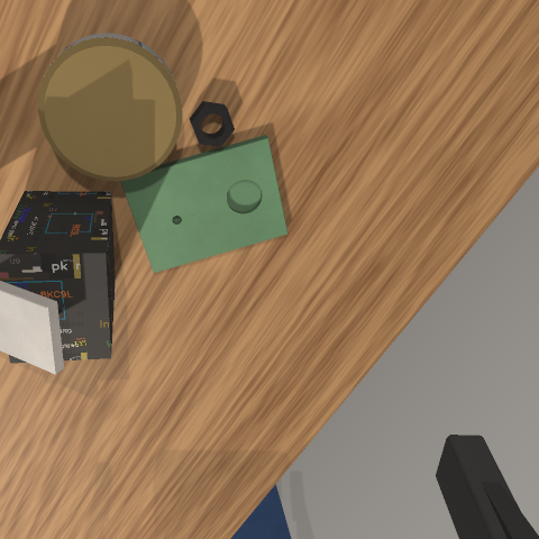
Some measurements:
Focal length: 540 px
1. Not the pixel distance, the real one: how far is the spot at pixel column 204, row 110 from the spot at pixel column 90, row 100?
0.074 m.
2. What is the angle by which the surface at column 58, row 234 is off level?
90 degrees.
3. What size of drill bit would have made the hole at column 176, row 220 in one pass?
0.007 m.
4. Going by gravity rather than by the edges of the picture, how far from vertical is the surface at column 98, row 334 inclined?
90 degrees.
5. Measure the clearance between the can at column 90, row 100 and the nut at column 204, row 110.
0.008 m.
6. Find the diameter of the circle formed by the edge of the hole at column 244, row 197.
0.026 m.
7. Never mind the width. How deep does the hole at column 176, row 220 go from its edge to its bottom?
0.005 m.
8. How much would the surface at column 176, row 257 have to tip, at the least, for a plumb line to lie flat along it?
90 degrees.
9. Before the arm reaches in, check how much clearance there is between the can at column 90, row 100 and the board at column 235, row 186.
0.006 m.
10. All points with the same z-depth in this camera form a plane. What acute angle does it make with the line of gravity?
59 degrees.
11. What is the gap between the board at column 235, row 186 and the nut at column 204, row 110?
0.005 m.
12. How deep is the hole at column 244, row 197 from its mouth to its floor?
0.005 m.
